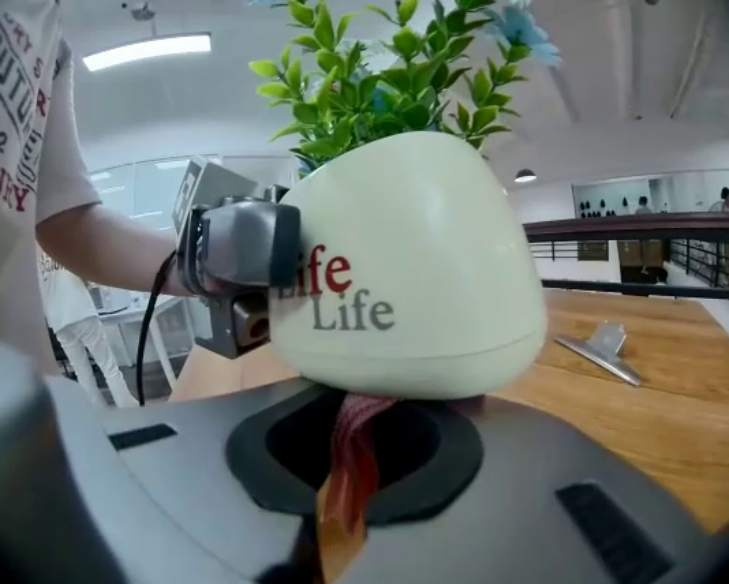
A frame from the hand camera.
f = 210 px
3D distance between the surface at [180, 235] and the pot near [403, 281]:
0.154 m
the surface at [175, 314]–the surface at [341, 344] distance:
2.807 m
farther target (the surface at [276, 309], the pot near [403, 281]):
The surface at [276, 309]
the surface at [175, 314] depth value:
1.877 m
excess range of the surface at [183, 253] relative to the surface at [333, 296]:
0.051 m
